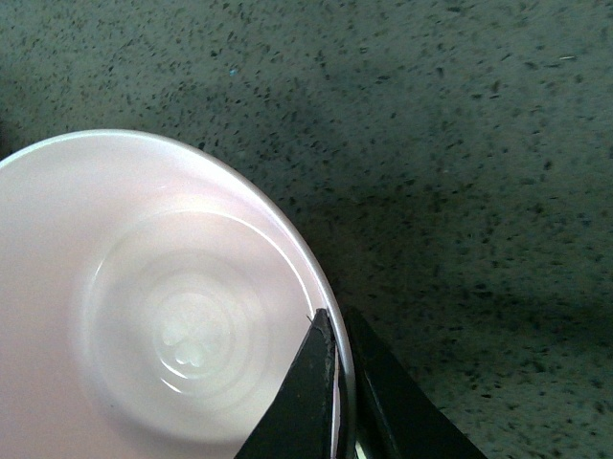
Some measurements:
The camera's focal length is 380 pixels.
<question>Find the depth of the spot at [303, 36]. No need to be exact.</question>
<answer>In this image, the depth of the spot at [303, 36] is roughly 0.15 m.</answer>
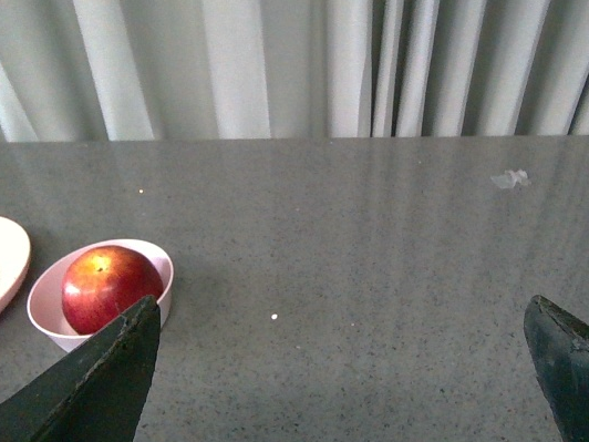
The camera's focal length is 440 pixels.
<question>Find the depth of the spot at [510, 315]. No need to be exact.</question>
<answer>In this image, the depth of the spot at [510, 315] is roughly 0.41 m.</answer>
